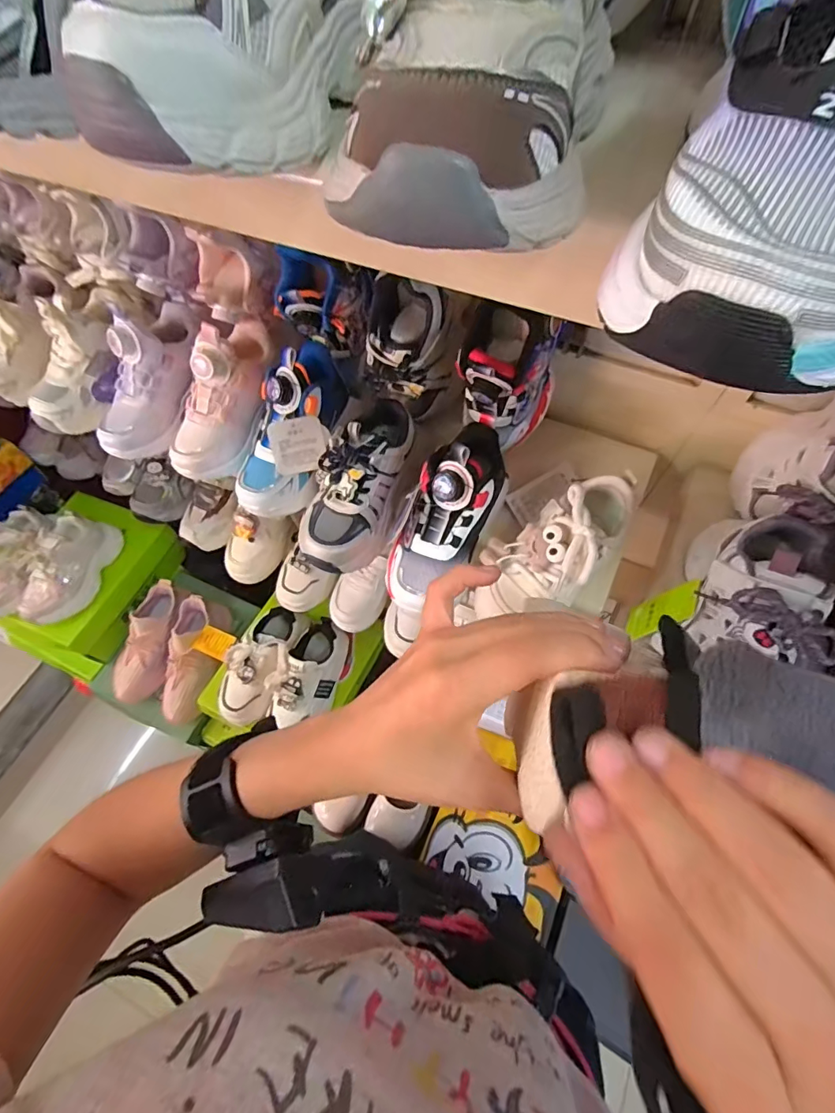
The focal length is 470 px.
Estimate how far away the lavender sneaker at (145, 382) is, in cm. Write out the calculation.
Opposite edges: (166, 303), (151, 458)
Physical size across the view ~ 16.8 cm
Apparent size = sqrt((166 - 151)**2 + (458 - 303)**2) = 156 px
Depth = focal length * physical size / apparent size = 470 * 16.8 / 156 = 50.6 cm
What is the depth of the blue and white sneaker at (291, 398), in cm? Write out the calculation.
Opposite edges: (319, 342), (259, 517)
Physical size across the view ~ 19.0 cm
Apparent size = sqrt((319 - 259)**2 + (517 - 342)**2) = 185 px
Depth = focal length * physical size / apparent size = 470 * 19.0 / 185 = 48.3 cm
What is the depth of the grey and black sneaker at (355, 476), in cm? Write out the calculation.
Opposite edges: (389, 399), (332, 573)
Physical size across the view ~ 17.6 cm
Apparent size = sqrt((389 - 332)**2 + (573 - 399)**2) = 183 px
Depth = focal length * physical size / apparent size = 470 * 17.6 / 183 = 45.2 cm
